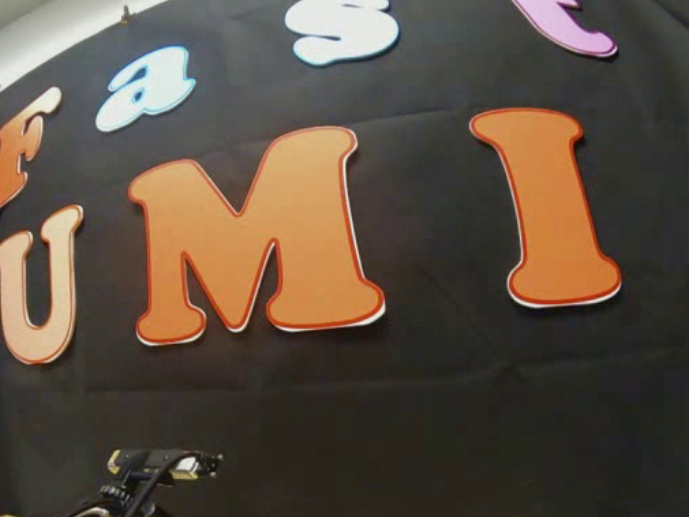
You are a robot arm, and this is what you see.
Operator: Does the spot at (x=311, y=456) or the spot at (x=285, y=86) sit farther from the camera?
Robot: the spot at (x=285, y=86)
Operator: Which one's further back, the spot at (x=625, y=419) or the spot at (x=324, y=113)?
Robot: the spot at (x=324, y=113)
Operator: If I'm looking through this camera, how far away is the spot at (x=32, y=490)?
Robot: 54.9 centimetres
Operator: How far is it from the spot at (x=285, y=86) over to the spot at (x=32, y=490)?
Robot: 91.9 centimetres
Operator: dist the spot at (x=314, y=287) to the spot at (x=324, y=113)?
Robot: 28.2 centimetres
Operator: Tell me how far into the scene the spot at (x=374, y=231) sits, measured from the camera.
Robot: 52.4 centimetres
